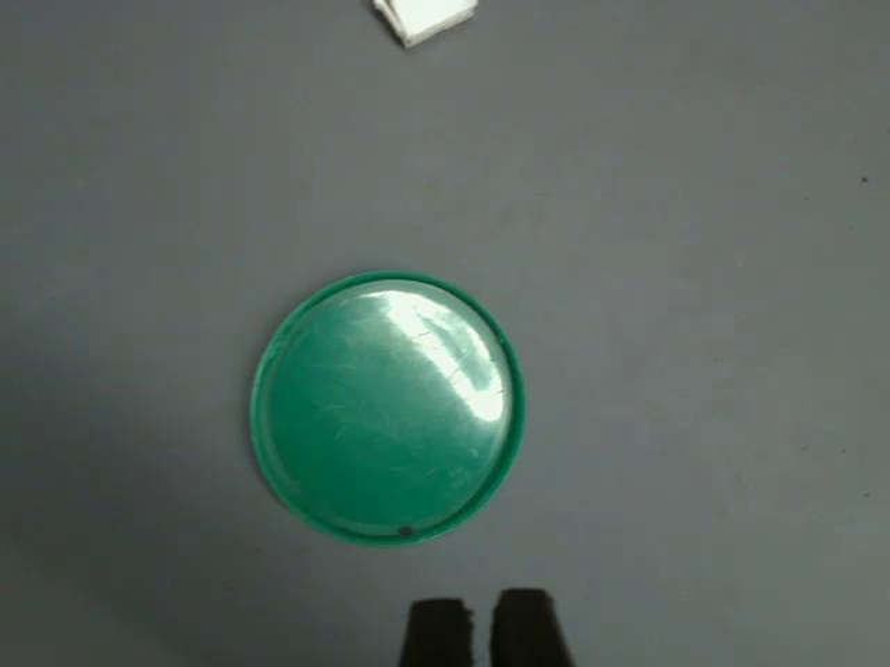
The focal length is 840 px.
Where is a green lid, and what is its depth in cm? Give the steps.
Pixel: (387, 403)
Opposite edges: (249, 408), (524, 408)
Span in pixels = 524 - 249 = 275 px
Actual span ≈ 8.9 cm
Depth = focal length * actual span / span in pixels = 840 * 8.9 / 275 = 27.2 cm
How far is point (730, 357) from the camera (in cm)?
29.3
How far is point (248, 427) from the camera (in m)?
0.276
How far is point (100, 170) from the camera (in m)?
0.272
